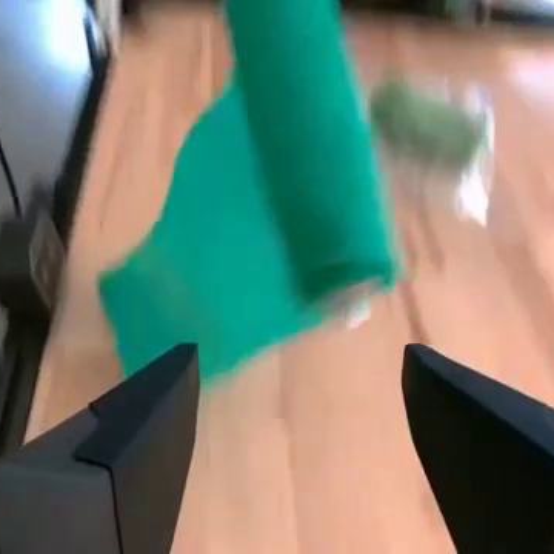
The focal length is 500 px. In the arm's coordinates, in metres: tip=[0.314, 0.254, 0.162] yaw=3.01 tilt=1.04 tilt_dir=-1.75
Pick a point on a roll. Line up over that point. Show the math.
Roll: pixel (310, 154)
Spot straight below the gripper: (247, 535)
Error right in the picture ≈ 0.002 m
Error up in the picture ≈ 0.050 m
Picture right, in the arm's axes = (cos(yaw), sin(yaw)) = (cos(3.01), sin(3.01)) = (-0.991, 0.131)
Picture up, in the arm's axes = (-sin(yaw), cos(yaw)) = (-0.131, -0.991)
Move = error right * picture right + error up * picture up = 0.002 * (-0.991, 0.131) + 0.050 * (-0.131, -0.991) = (-0.009, -0.049) m
Goal = tip + move = (0.314, 0.254) + (-0.009, -0.049) = (0.305, 0.205) m
Length of the move = sqrt((-0.009)^2 + (-0.049)^2) = 0.050 m
Lined up to begin with (within 0.02 m)? 0.050 >= 0.02, so no
